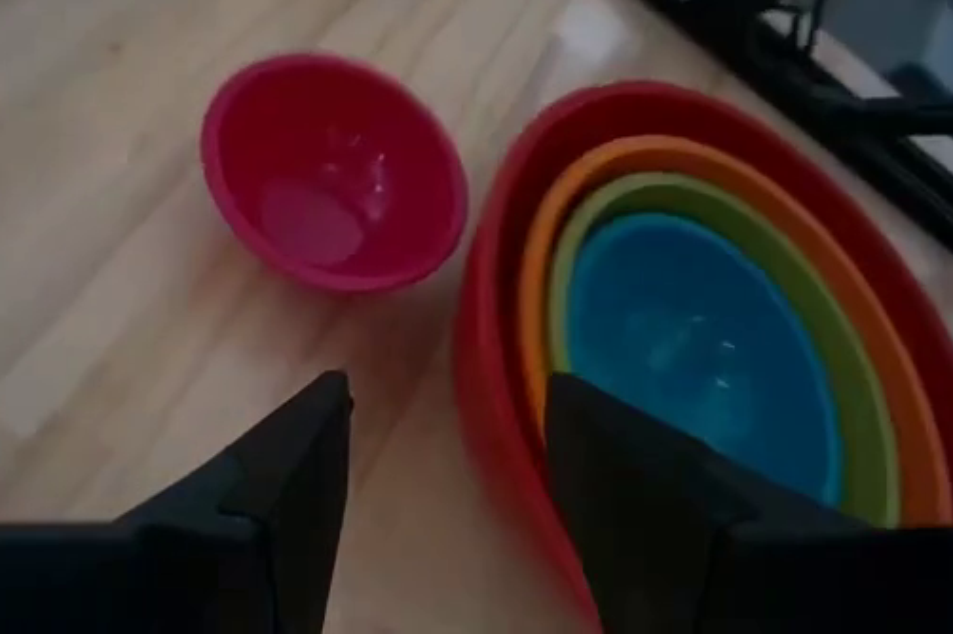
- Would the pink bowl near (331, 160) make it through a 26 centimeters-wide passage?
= Yes.
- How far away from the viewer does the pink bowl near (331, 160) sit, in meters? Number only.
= 0.307
